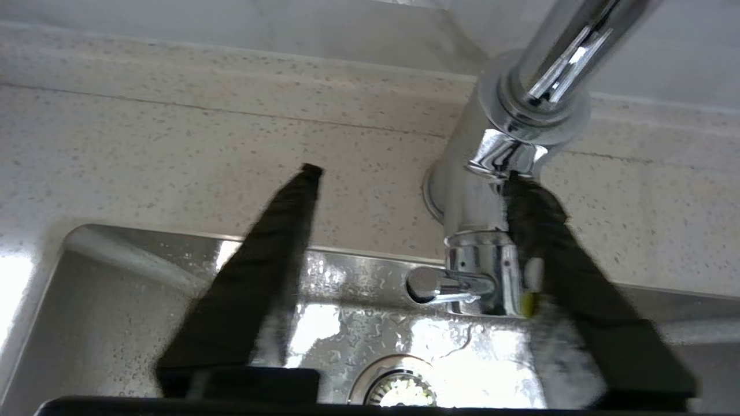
How far would I have to move to get from point (x=322, y=30) to point (x=21, y=315) in a straight line?
(A) 234 mm
(B) 419 mm
(A)
Can you estimate how far point (x=624, y=325) is from point (x=108, y=22)?
(A) 405 mm
(B) 193 mm
(C) 280 mm
(D) 586 mm
(C)
Next, the distance between point (x=660, y=373) and point (x=644, y=283).
(A) 198 mm
(B) 96 mm
(C) 46 mm
(D) 22 mm
(A)
